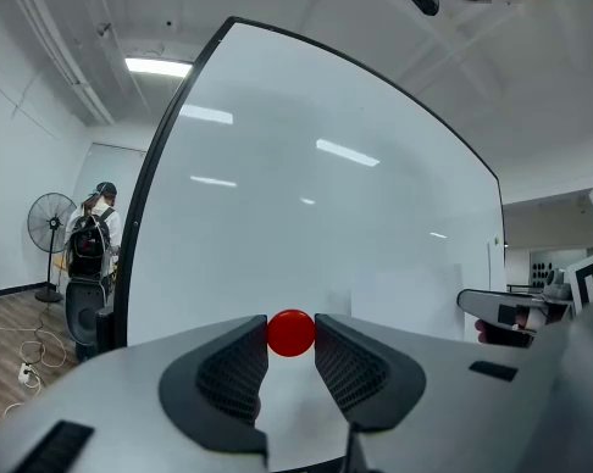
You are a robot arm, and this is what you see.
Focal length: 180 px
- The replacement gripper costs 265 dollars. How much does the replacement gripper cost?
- 265 dollars
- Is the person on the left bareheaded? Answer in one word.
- No
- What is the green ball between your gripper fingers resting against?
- The ball between my fingers is red, not green.
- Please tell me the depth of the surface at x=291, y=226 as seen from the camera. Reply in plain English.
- The range from the camera to the surface at x=291, y=226 is 0.232 metres.
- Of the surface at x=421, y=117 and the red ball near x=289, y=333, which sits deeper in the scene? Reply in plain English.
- Ranking the surface at x=421, y=117 and the red ball near x=289, y=333 by depth, the farther comes out as the surface at x=421, y=117.
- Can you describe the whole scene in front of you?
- I'm holding a round red object between my two gripper fingers, in front of a large white board with a dark frame that reflects the ceiling lights. On the left, a person wearing a cap and a backpack stands near a floor fan in a room with white walls. On the right, part of another gripper-like device can be seen.
